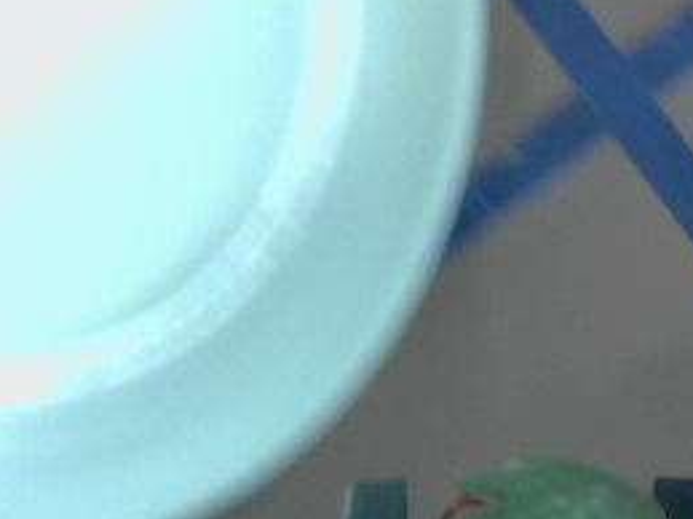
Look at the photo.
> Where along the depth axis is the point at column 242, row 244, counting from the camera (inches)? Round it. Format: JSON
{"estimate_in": 9}
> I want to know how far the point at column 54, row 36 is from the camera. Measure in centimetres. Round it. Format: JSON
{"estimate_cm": 22}
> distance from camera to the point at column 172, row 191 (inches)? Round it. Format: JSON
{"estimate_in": 9}
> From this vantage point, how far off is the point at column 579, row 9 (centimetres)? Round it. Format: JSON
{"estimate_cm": 22}
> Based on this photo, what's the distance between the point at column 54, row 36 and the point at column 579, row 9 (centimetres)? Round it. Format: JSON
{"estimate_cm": 9}
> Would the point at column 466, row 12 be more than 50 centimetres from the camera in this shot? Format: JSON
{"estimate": false}
